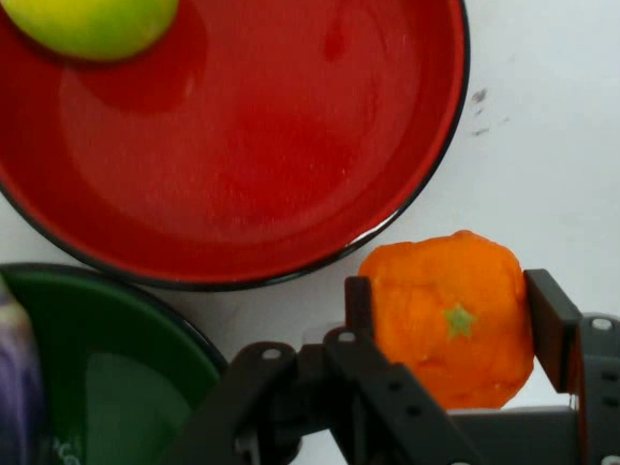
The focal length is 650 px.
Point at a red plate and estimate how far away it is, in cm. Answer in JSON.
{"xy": [232, 158], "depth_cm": 32.5}
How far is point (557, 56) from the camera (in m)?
0.343
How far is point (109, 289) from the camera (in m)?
0.289
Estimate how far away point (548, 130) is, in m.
0.334
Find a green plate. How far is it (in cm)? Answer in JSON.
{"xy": [127, 366], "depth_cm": 30.0}
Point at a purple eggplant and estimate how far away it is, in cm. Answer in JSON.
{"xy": [25, 432], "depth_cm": 27.2}
